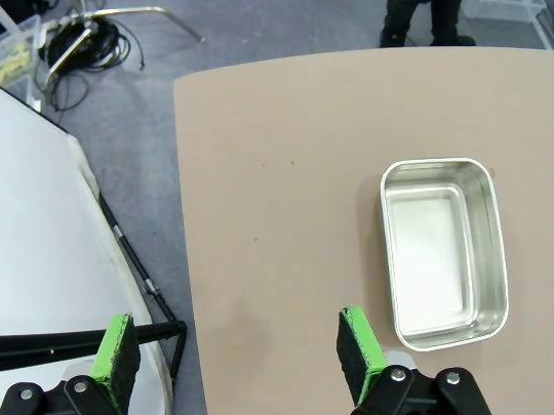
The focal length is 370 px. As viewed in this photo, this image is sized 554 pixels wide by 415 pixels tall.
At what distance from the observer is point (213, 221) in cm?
39.5

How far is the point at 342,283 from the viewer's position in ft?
1.238

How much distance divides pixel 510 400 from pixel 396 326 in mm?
200

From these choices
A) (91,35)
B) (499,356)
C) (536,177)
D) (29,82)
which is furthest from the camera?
(91,35)

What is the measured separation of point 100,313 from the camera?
38.07 inches

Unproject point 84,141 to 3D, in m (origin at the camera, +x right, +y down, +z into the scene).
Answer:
(-0.787, -0.276, 1.376)

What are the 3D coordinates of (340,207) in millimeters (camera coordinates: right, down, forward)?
(68, 0, 396)

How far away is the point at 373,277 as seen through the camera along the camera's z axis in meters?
0.378

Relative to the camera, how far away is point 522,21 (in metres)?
1.548

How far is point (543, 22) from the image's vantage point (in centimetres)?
152.4

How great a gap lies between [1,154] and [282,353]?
0.934 m

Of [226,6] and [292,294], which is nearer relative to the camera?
[292,294]

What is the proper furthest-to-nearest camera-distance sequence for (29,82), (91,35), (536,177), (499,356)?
(91,35) > (29,82) > (536,177) > (499,356)

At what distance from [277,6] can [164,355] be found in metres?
1.491

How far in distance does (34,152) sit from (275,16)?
111.5 cm

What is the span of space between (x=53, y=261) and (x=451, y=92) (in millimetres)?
981

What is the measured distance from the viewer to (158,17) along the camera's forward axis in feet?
4.902

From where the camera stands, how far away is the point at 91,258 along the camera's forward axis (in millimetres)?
1084

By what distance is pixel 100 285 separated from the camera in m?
1.056

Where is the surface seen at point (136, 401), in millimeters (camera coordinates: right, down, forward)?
(-411, 575, 945)

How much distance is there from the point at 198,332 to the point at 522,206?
410mm

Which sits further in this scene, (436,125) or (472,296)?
(436,125)
